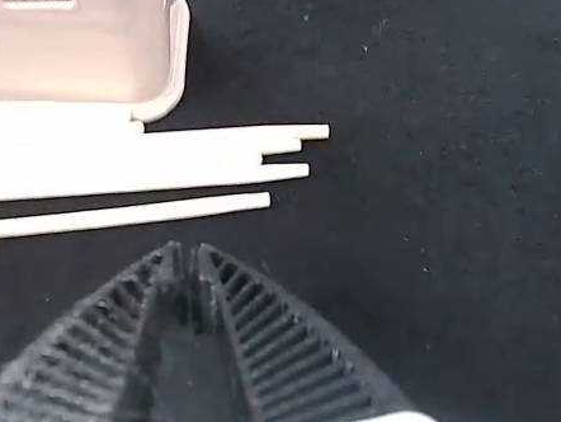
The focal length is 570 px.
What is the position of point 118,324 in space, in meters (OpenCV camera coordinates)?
(-0.030, 0.021, 0.104)

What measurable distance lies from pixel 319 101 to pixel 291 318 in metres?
0.125

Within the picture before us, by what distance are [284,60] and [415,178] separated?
69 mm

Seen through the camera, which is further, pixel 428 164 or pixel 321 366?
pixel 428 164

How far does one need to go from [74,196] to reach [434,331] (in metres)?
0.125

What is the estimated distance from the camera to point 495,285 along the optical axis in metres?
0.189

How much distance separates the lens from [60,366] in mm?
92

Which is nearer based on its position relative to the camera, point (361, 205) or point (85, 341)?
point (85, 341)

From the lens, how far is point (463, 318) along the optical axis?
18.3cm

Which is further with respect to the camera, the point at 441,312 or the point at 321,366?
the point at 441,312

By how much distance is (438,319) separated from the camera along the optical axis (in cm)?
18.3

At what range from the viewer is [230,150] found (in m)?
0.203

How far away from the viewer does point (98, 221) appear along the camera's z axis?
0.621 ft

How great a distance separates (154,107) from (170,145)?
0.054 feet

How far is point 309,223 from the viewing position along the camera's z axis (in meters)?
0.194

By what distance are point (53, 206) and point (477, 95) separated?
159 mm

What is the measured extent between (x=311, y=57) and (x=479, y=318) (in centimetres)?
11.3

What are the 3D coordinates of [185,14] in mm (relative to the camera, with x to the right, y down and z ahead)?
(-38, -80, 228)

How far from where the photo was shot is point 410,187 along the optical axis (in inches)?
7.98

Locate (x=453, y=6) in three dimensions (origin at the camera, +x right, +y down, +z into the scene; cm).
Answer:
(7.1, -8.4, 24.2)

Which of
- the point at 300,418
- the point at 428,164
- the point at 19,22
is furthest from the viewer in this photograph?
the point at 428,164

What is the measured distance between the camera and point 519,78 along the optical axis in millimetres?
227

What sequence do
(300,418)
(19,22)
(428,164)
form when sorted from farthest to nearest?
1. (428,164)
2. (19,22)
3. (300,418)
